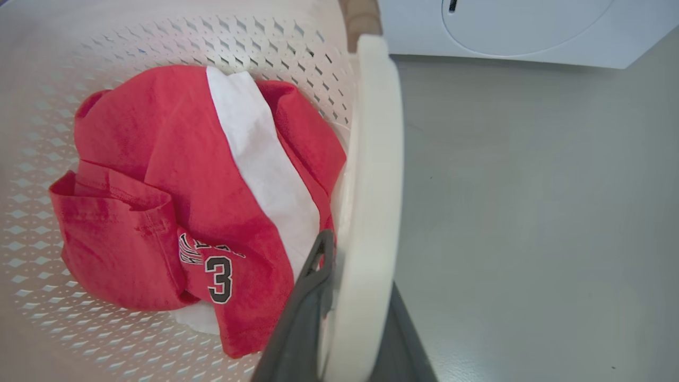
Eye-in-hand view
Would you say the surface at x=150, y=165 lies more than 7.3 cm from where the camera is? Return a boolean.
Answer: True
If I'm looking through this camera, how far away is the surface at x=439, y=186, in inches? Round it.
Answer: 8 in from the camera.
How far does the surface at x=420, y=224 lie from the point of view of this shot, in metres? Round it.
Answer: It's roughly 0.21 m from the lens.
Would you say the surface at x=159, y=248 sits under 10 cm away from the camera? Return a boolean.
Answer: False
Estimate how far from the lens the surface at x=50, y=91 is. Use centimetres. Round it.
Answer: The depth is 17 cm.
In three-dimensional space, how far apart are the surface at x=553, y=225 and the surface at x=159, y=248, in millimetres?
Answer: About 278 mm.
